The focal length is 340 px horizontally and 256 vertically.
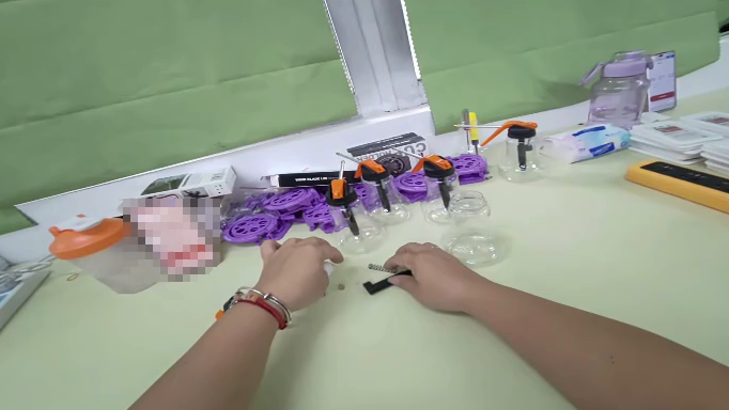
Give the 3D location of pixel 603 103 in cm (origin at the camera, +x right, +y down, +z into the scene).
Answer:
(48.4, -27.2, 66.4)

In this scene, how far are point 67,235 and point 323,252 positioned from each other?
0.363 m

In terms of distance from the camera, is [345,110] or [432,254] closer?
[432,254]

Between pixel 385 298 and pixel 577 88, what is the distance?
0.705 meters

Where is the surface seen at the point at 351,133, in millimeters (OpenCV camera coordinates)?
(-26, -196, 693)

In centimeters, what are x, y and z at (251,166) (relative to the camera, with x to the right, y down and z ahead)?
(-22.3, -10.1, 67.8)

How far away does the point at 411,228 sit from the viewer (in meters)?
0.533

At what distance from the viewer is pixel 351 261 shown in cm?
48.6

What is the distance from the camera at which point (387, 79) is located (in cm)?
69.1

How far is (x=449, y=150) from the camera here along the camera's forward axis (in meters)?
0.718

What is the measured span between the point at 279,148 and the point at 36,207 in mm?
481

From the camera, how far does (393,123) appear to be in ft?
2.301

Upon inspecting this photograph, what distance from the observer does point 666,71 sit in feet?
2.220

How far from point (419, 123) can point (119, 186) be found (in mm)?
593

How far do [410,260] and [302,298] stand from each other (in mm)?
126

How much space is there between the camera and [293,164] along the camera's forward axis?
69.2cm

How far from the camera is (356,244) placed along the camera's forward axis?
1.745 feet

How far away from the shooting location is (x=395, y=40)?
2.098 ft

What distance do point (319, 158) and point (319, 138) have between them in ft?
0.194
